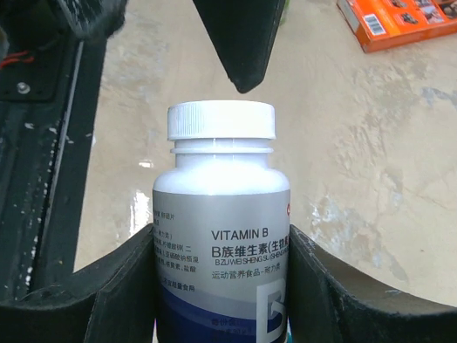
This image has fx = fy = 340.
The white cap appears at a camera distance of 10.6 centimeters.
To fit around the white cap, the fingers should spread 1.2 centimeters.
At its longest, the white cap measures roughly 3.6 centimeters.
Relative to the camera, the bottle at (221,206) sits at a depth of 10.3 centimeters.
